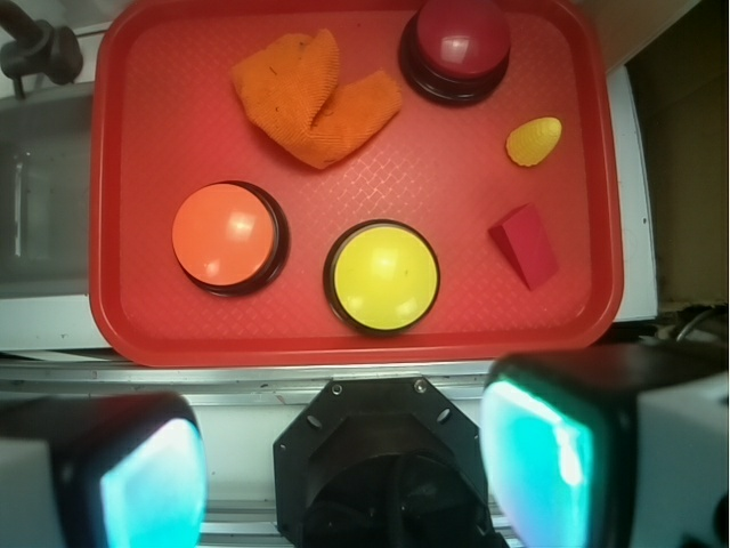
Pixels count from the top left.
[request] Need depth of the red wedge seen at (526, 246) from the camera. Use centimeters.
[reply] 27.8 cm
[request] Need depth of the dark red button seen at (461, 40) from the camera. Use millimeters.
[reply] 264 mm
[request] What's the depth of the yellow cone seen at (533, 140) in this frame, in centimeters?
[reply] 27.1 cm
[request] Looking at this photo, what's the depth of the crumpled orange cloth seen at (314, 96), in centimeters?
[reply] 23.7 cm
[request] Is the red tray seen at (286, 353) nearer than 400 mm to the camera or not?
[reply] yes
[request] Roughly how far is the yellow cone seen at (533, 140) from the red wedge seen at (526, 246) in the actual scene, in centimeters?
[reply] 7.8 cm
